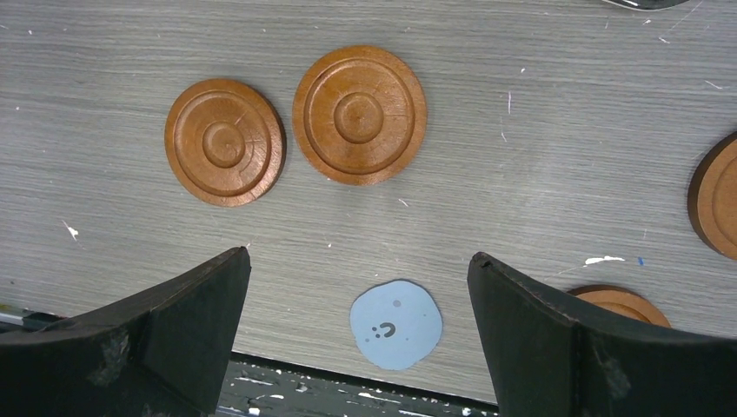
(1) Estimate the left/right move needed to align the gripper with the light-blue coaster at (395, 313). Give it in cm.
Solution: 3.1 cm right.
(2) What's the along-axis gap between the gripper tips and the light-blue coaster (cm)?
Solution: ~6.7 cm.
